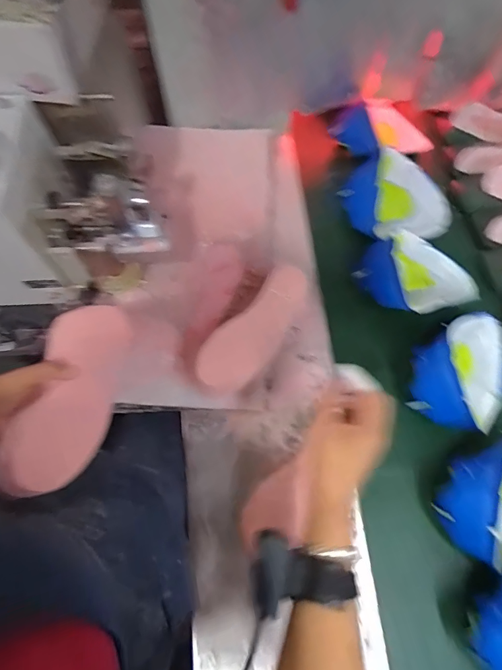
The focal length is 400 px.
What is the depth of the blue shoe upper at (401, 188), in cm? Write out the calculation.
Endpoints: (337, 194), (444, 194)
Actual size ≈ 20.1 cm
Apparent size = 444 − 337 = 107 px
Depth = focal length × actual size / apparent size = 400 × 20.1 / 107 = 75.1 cm
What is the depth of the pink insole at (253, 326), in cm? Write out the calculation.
Endpoints: (305, 276), (201, 384)
Actual size ≈ 21.3 cm
Apparent size = √((305 − 201)² + (384 − 276)²) = 150 px
Depth = focal length × actual size / apparent size = 400 × 21.3 / 150 = 56.8 cm
